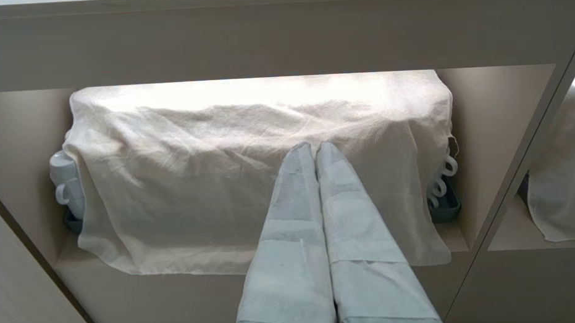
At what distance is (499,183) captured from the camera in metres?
0.663

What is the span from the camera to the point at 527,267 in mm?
815

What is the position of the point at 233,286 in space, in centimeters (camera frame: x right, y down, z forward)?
(-11.2, 26.0, 82.7)

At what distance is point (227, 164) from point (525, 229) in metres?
0.608

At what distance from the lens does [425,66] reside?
1.659 feet

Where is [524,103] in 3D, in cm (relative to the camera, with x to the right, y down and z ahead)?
(34.0, -8.4, 58.5)

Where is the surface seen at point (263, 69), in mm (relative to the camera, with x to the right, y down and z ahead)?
(-29, -113, 501)

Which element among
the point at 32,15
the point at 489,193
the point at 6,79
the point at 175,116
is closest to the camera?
the point at 32,15

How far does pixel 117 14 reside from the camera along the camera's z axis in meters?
0.445

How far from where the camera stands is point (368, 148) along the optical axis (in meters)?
0.729

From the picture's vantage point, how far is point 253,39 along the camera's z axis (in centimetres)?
47.2

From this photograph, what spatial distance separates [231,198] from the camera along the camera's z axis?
77.0 centimetres

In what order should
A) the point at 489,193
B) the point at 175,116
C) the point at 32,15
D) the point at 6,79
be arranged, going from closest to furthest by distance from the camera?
the point at 32,15 → the point at 6,79 → the point at 489,193 → the point at 175,116

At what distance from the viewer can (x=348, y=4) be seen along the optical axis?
447 mm

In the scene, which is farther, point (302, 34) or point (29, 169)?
point (29, 169)

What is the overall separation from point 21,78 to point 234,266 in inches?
18.47

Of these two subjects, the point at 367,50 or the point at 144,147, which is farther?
the point at 144,147

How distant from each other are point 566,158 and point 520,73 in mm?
311

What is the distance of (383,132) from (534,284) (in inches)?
19.65

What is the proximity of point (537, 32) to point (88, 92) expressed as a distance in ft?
2.547

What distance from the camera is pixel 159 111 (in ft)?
2.578

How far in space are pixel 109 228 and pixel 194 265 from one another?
18.6 centimetres

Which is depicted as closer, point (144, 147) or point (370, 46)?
point (370, 46)
